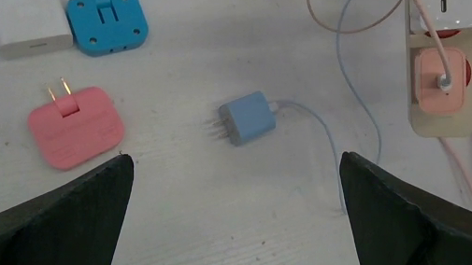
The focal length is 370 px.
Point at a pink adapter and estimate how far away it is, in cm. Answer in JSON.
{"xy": [76, 127], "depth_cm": 29.7}
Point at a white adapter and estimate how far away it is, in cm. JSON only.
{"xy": [28, 17], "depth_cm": 29.0}
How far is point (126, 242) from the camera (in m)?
0.305
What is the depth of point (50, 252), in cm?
8.6
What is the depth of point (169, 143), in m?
0.343
